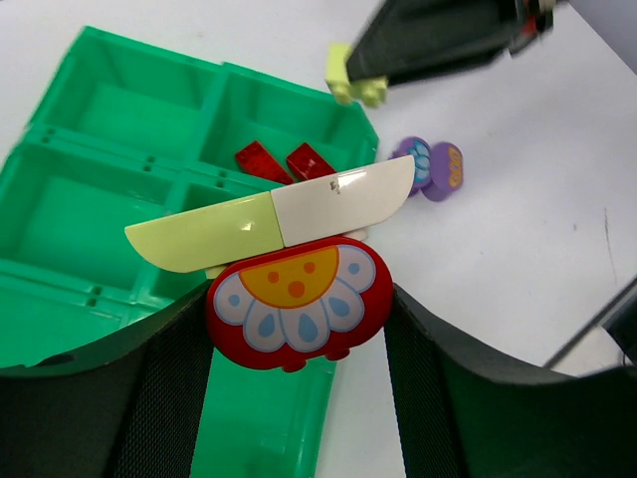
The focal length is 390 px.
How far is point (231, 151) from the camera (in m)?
0.43
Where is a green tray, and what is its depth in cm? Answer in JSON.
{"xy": [135, 133], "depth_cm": 42.6}
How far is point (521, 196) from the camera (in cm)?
48.4
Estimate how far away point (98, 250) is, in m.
0.39
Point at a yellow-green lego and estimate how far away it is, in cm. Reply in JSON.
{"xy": [368, 90], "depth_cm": 20.2}
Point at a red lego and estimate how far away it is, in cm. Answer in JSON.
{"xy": [306, 164], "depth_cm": 42.2}
